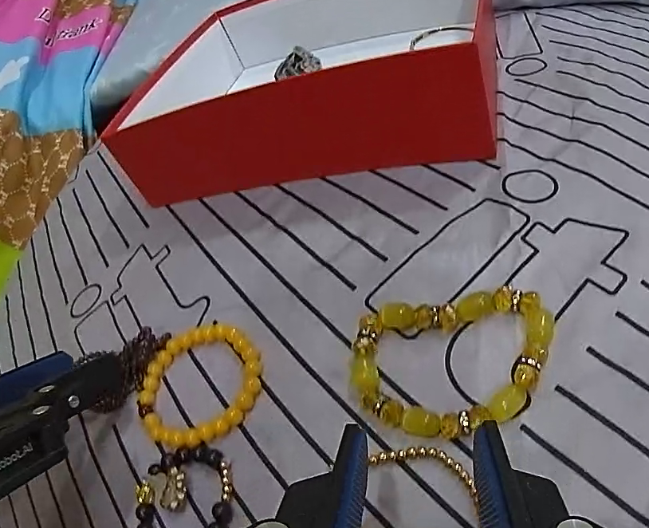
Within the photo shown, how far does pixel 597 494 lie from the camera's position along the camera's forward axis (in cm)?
12.4

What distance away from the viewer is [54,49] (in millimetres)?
562

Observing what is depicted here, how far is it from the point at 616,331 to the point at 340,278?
0.117 m

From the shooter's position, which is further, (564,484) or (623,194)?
(623,194)

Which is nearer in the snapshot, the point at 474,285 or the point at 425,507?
the point at 425,507

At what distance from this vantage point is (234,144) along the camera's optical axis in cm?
26.5

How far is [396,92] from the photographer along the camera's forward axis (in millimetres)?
217

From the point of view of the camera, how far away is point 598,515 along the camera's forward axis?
120 millimetres

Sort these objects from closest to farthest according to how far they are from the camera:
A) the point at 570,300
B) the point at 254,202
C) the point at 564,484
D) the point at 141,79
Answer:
the point at 564,484 < the point at 570,300 < the point at 254,202 < the point at 141,79

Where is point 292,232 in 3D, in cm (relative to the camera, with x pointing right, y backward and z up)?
(-1.7, -25.2, 1.6)

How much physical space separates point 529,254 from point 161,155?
0.215 meters

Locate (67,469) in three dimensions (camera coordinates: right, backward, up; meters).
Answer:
(-0.140, -0.218, -0.100)

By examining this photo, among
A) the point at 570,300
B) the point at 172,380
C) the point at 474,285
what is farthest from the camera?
the point at 172,380

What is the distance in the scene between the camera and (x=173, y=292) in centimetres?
26.2

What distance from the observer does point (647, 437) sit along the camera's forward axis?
0.127 metres

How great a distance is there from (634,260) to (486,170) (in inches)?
3.42

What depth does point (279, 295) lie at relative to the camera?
0.228 m

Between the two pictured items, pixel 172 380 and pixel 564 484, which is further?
pixel 172 380

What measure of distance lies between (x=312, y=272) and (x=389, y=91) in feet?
0.298

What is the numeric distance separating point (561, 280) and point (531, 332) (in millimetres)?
29

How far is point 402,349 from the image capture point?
0.613 ft

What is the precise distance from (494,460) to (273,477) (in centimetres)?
10.5

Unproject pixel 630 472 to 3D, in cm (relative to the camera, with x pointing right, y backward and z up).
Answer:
(9.4, -12.3, -6.5)
